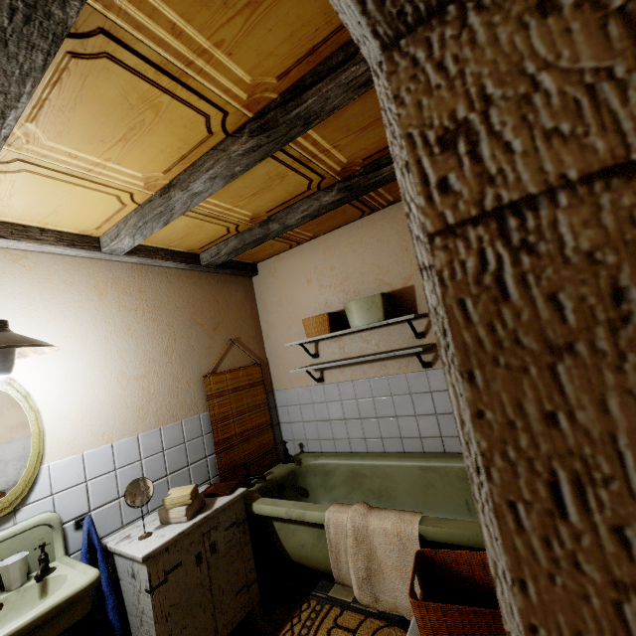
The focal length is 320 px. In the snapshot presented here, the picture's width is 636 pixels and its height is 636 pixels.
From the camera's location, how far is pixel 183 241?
8.81 feet

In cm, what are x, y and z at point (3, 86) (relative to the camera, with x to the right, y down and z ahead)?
(-99, -73, 100)

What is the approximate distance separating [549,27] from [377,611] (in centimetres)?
294

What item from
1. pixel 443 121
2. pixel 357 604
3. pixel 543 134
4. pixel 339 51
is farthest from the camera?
pixel 357 604

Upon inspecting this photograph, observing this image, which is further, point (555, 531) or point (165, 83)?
point (165, 83)

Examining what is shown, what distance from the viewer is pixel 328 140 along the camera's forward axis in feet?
5.76

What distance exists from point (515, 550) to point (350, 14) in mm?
668

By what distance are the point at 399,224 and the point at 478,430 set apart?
8.79 feet

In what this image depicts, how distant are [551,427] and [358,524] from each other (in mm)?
1924

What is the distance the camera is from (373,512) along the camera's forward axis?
1.91 meters

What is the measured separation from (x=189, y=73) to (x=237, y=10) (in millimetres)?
295

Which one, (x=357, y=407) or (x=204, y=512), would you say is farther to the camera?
(x=357, y=407)

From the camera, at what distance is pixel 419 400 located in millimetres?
2709

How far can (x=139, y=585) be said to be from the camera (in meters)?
1.82

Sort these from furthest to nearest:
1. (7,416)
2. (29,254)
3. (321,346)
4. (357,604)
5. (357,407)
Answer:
(321,346) > (357,407) > (357,604) > (29,254) > (7,416)

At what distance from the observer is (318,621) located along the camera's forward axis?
2174 millimetres

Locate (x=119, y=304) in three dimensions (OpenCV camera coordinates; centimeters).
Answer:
(-152, -10, 244)

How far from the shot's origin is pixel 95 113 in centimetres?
130

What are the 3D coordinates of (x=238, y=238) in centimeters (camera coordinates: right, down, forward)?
(-69, -69, 274)

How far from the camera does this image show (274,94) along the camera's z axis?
4.53ft

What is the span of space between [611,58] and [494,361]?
27 cm

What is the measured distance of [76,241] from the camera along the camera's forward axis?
7.18 feet

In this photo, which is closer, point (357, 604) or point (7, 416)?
point (7, 416)
